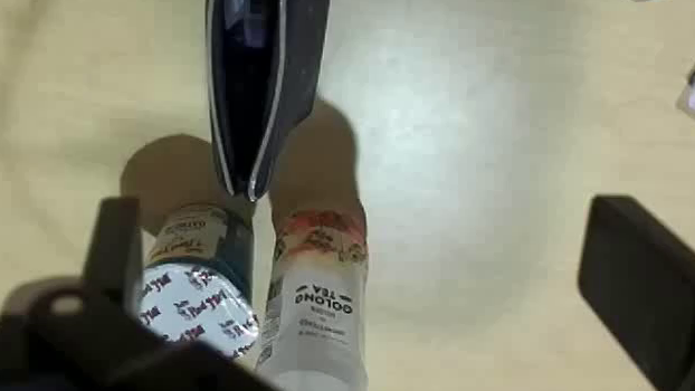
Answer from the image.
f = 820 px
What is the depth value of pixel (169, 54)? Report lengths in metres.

0.521

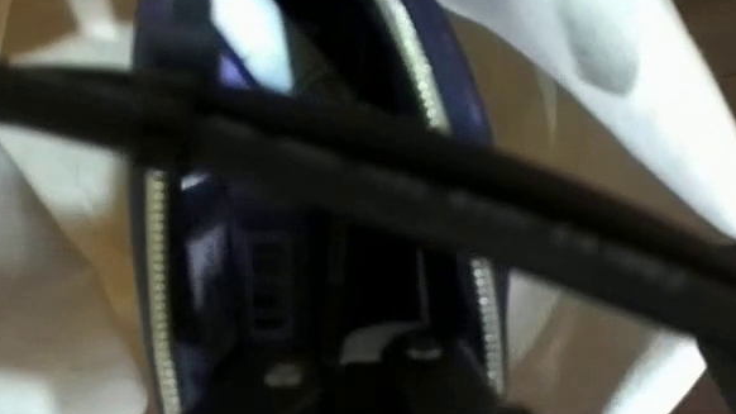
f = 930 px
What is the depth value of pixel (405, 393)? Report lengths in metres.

0.115

